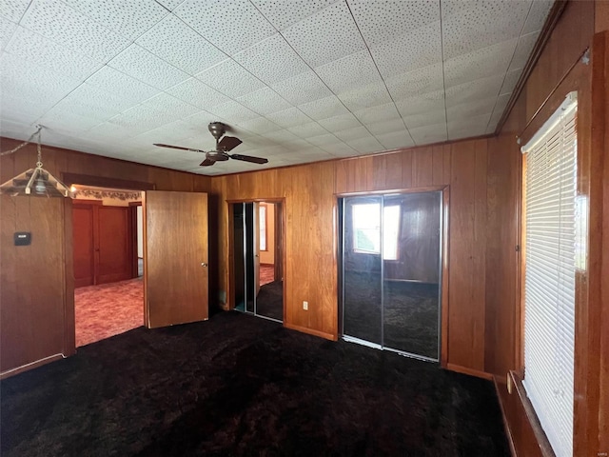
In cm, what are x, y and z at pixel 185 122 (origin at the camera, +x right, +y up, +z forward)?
(-106, 94, 217)

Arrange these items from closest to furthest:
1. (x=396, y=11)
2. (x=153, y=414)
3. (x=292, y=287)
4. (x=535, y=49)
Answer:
(x=396, y=11)
(x=535, y=49)
(x=153, y=414)
(x=292, y=287)

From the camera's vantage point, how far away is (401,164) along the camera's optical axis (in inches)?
115

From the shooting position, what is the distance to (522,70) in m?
1.41

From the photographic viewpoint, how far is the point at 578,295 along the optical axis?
84 centimetres

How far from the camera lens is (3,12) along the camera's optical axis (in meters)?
1.02

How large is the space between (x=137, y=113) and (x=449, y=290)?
11.2 feet

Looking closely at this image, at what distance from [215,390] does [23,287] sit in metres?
2.41

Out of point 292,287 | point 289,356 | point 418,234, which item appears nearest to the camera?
point 289,356

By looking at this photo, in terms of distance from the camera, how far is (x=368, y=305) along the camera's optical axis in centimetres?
422

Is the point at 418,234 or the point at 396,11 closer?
the point at 396,11

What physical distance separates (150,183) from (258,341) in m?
2.86

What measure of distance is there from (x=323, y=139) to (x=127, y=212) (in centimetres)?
646

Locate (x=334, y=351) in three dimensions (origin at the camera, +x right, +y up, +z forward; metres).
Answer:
(0.37, -1.54, 3.06)

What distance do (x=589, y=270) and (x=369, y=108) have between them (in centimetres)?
162

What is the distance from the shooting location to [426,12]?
1.03 meters

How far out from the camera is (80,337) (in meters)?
3.41

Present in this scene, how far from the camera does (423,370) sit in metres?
2.65

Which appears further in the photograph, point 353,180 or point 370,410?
point 353,180

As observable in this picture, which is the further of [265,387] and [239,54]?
[265,387]

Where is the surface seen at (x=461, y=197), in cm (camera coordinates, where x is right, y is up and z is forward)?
(165, 33, 259)

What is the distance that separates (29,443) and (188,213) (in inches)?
113

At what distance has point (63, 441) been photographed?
5.91 feet
